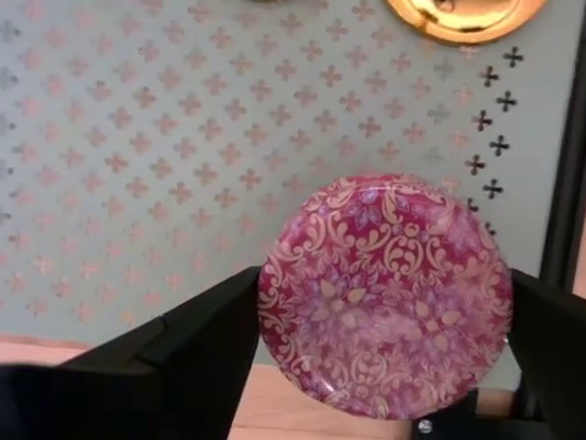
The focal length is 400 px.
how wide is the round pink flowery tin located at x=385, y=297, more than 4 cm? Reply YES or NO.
YES
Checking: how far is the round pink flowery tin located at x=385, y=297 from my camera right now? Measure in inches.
3.5 in
